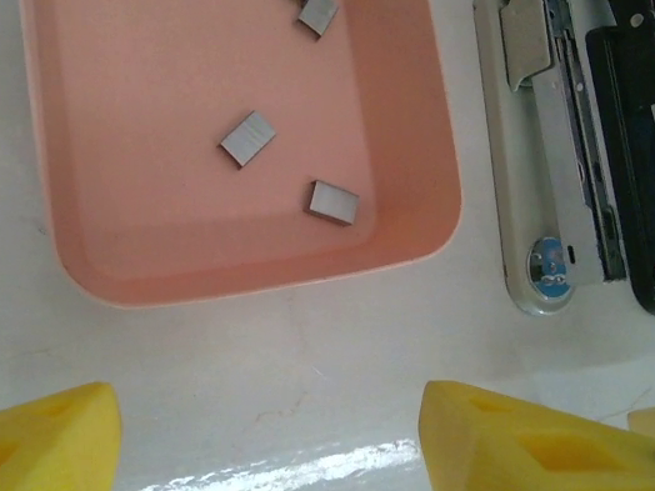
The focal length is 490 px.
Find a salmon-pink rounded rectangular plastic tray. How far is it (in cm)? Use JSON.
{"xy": [163, 31], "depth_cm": 18.1}
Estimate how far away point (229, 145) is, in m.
0.18
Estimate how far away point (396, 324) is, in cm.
20.0
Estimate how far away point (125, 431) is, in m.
0.16
